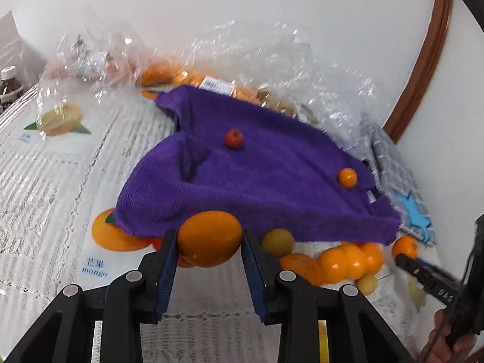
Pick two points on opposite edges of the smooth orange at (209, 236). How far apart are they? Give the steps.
True size ~ 3.0 cm
Endpoints: (203, 211), (217, 265)
Size in the image = sqrt((217 - 203)**2 + (265 - 211)**2) = 56 px
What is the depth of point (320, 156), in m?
0.34
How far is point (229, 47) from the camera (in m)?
0.36
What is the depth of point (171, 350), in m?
0.10
